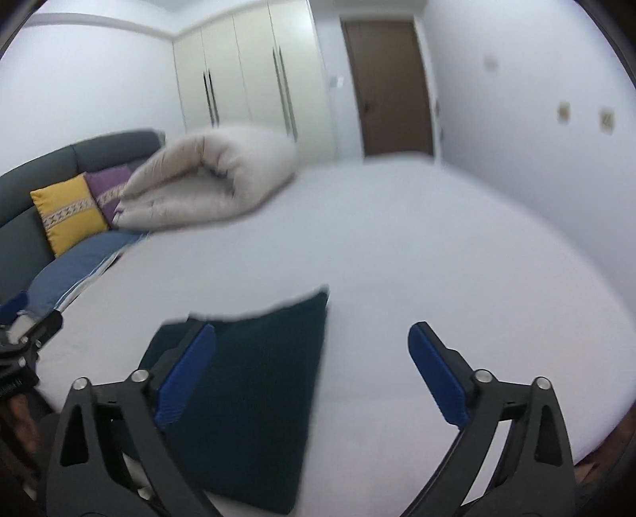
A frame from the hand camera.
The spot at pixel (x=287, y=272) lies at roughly 0.494 metres from the camera.
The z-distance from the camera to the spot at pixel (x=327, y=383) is 0.261 metres.
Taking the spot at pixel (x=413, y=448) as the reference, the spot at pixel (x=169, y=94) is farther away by 1.793 metres.
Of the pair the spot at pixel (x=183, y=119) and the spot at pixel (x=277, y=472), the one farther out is the spot at pixel (x=183, y=119).
